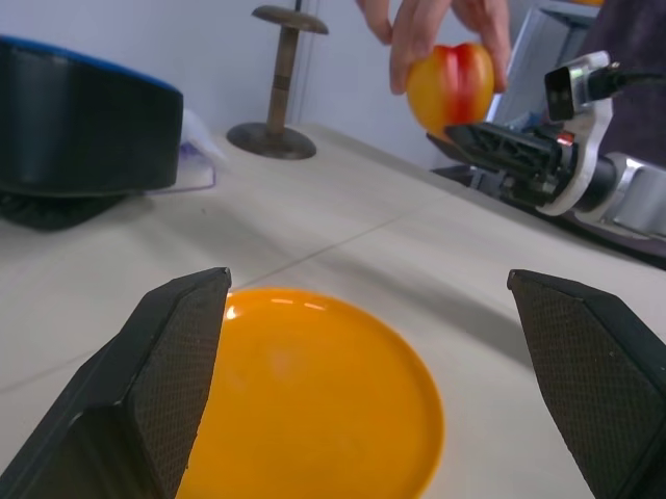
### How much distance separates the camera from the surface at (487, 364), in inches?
13.8

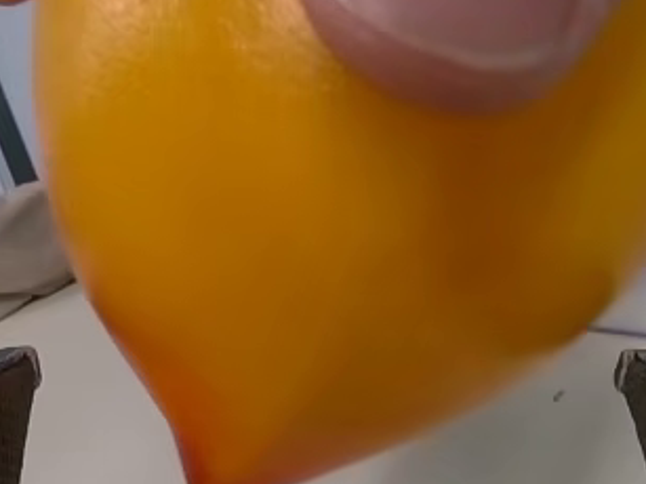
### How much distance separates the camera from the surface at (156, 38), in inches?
2.9

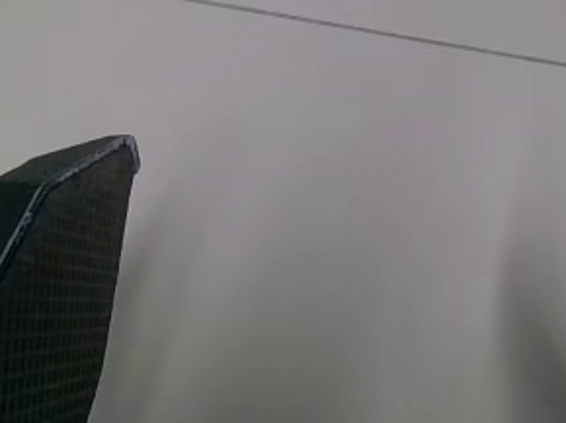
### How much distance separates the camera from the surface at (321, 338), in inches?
6.0

